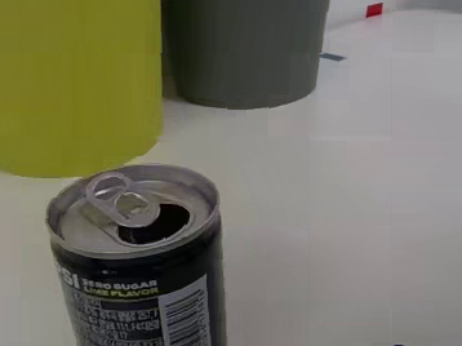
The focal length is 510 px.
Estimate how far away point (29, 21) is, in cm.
33.4
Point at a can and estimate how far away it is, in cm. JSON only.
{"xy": [149, 322], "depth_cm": 14.4}
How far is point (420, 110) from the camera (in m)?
0.478
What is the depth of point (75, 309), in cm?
15.1
